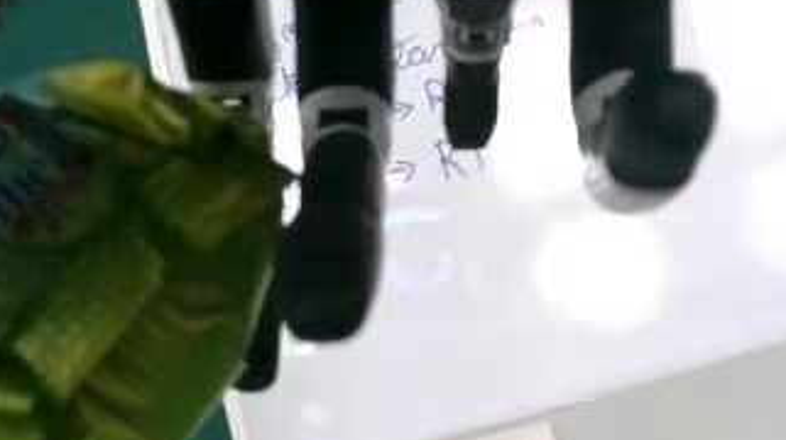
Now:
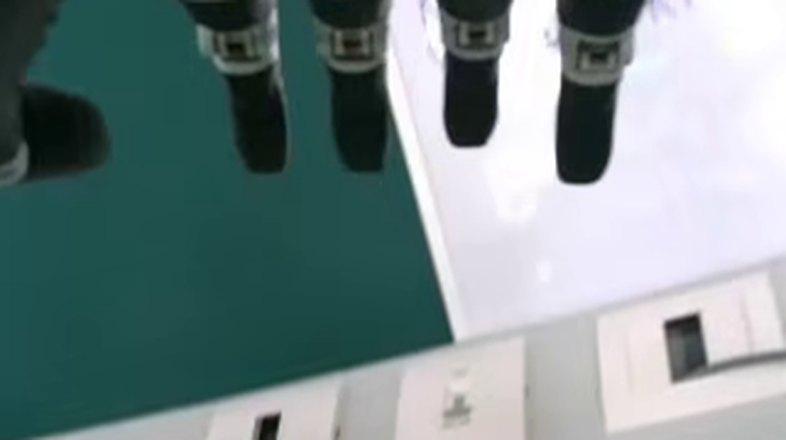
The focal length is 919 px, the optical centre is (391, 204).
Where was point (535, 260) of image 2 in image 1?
[324, 405]
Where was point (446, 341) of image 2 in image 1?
out of view
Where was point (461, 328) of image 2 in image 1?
out of view
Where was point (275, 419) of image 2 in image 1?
out of view
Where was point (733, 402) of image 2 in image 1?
out of view
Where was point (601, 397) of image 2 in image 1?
out of view
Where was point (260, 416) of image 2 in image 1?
out of view
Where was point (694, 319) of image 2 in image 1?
out of view
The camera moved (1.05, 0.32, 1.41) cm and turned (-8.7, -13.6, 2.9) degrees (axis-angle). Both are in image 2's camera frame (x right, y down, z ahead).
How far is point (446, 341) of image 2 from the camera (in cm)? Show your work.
In image 1: out of view, so can't triangulate
Depth ≈ 61.3 cm
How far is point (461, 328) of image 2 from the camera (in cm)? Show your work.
In image 1: out of view, so can't triangulate
Depth ≈ 61.1 cm
